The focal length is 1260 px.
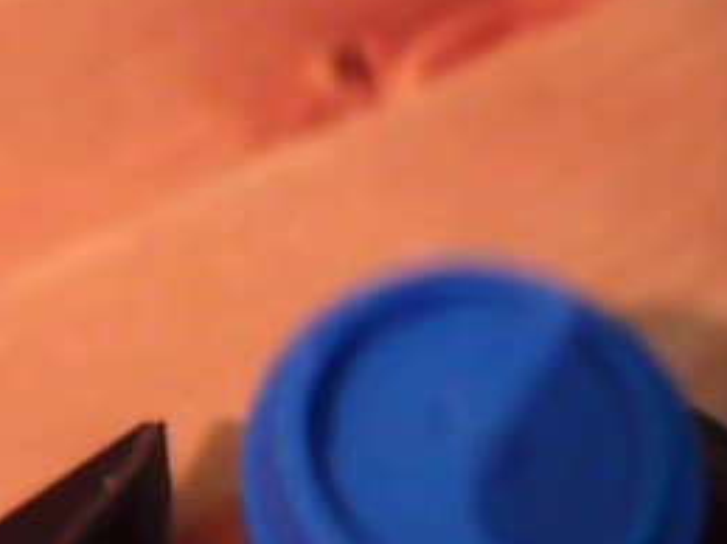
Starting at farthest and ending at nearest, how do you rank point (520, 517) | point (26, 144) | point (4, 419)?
point (26, 144) > point (4, 419) > point (520, 517)

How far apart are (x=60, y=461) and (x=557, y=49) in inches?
3.41

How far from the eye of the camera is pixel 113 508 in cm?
11.0

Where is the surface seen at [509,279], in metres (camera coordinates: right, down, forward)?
(0.012, 0.001, 0.108)

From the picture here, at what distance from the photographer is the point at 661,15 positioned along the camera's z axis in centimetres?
17.9

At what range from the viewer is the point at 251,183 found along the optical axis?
0.163 m

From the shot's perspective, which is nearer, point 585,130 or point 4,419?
point 4,419

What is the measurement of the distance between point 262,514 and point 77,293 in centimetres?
6.1

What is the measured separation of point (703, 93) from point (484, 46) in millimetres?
31

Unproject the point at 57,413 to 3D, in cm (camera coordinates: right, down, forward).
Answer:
(-3.5, 1.6, 14.6)

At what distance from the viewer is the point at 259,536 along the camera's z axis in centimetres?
10.2

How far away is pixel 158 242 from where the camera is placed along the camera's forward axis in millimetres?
158

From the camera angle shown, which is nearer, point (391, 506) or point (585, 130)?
point (391, 506)

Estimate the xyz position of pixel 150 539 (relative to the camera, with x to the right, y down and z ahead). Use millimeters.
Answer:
(-20, 25, 120)

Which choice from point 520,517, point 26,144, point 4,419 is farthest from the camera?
point 26,144

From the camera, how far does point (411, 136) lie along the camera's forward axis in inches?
6.58

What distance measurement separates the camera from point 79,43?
17.6 centimetres

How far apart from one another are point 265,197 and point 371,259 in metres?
0.017

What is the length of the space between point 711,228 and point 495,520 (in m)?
0.075

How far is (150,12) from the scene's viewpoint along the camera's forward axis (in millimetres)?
180

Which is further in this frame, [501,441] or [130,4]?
[130,4]

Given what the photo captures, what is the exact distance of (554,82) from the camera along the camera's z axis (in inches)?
6.78

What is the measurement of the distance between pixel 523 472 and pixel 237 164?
0.078 m
